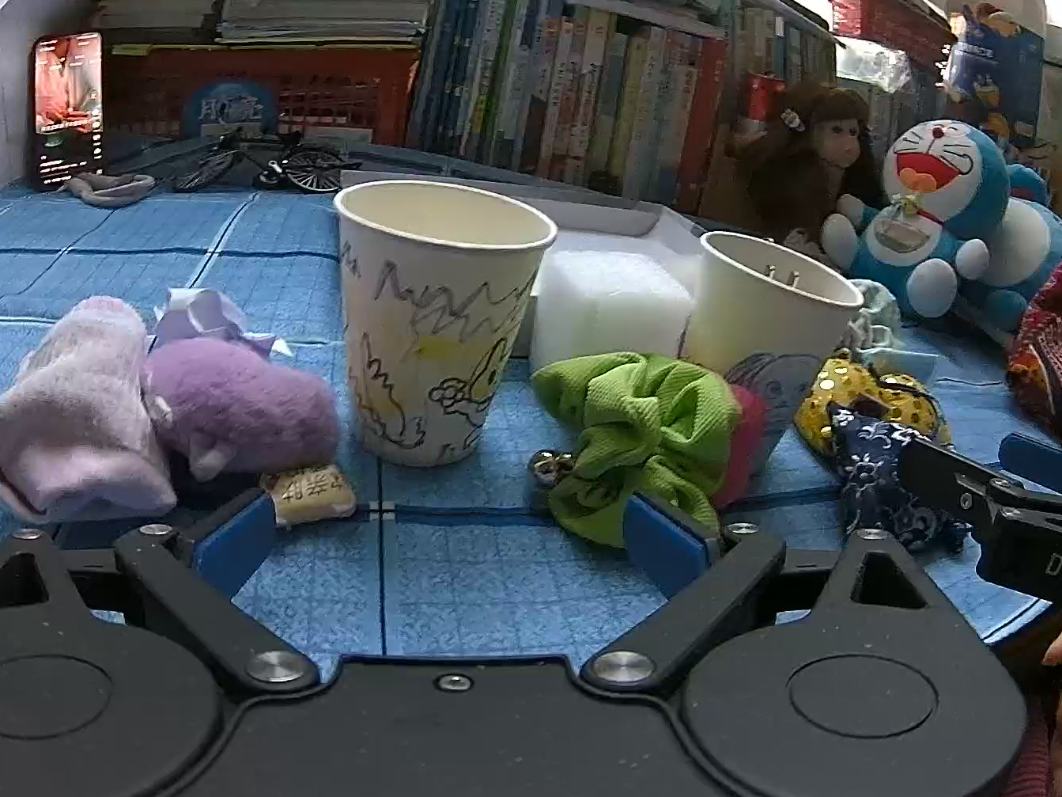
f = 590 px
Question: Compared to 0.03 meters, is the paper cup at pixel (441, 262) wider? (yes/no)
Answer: yes

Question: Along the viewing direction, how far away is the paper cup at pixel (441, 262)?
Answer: ~0.172 meters

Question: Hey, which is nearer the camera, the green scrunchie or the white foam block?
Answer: the green scrunchie

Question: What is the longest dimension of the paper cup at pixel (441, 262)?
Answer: ~0.106 meters

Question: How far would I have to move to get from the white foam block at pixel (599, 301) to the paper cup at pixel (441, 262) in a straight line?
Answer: ~0.086 meters

